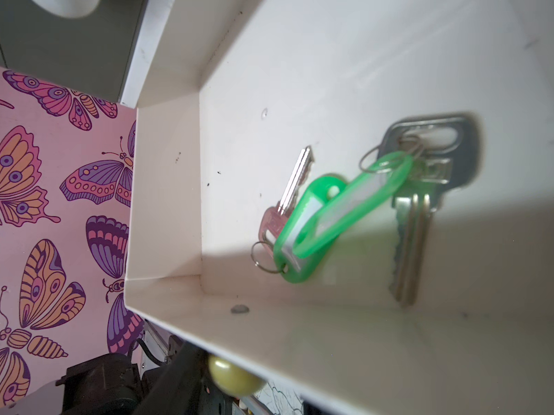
The distance of the green-tag keys at x=340, y=212 from the drawer at x=170, y=201 is about 13.8 cm.
From the lens, the drawer at x=170, y=201 is about 17.8 cm away.
Going straight from pixel x=252, y=47 to pixel x=441, y=159 covers 12.3 cm.
